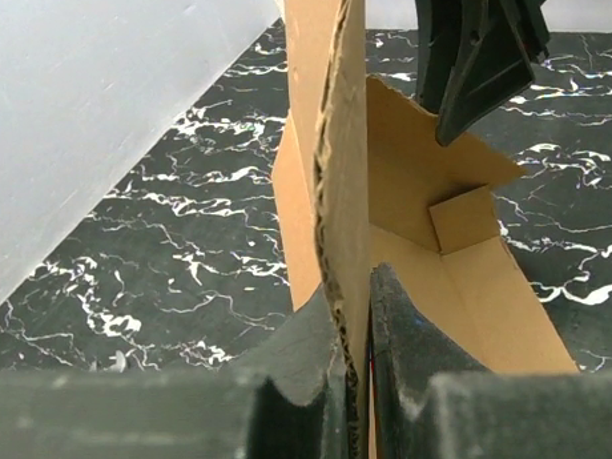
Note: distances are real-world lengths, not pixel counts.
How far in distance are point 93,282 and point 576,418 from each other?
0.673 meters

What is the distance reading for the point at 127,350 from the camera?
57.3 cm

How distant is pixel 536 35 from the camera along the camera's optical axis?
0.362 metres

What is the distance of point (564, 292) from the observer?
44.8 centimetres

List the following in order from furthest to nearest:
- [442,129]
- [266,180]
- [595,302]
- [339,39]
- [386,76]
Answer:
1. [386,76]
2. [266,180]
3. [595,302]
4. [442,129]
5. [339,39]

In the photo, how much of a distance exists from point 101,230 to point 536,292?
0.505 metres

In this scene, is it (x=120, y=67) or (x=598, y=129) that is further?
(x=120, y=67)

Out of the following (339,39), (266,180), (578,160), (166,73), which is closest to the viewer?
(339,39)

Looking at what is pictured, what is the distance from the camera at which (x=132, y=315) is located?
0.602 m

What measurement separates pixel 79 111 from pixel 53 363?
307 mm

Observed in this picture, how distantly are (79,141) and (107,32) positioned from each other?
141 millimetres

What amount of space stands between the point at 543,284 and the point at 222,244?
1.085 feet

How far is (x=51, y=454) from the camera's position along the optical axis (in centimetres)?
3.3

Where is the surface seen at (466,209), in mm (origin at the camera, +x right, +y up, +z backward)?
(132, 16, -461)

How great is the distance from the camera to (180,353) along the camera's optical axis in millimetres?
548

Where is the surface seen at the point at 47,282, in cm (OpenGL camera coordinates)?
(-28.7, -5.9, -68.5)

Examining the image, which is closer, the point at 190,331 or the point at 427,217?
the point at 427,217

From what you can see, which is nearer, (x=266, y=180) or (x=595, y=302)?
(x=595, y=302)

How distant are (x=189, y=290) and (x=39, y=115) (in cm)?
28.5

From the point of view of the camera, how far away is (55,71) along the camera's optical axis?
0.695 m

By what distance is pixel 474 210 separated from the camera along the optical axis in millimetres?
463

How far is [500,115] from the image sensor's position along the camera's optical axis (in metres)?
0.616

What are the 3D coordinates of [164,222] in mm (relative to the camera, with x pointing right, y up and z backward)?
(-160, 9, -687)
